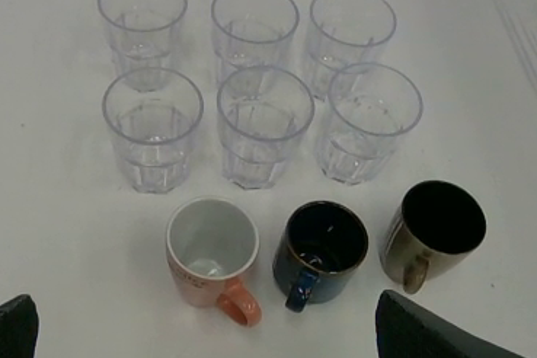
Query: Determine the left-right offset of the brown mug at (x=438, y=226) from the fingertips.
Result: 19.5 centimeters right
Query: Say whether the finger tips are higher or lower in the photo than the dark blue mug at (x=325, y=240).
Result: lower
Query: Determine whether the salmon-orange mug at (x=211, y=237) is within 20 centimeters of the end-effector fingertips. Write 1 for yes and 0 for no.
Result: 0
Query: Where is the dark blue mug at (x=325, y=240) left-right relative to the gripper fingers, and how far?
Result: 9.9 centimeters right
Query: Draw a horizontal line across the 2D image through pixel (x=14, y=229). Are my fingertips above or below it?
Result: below
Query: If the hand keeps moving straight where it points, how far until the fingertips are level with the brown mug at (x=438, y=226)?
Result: around 22.7 centimeters
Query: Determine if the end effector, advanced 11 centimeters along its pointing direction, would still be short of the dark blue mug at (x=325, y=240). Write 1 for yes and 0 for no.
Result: 1
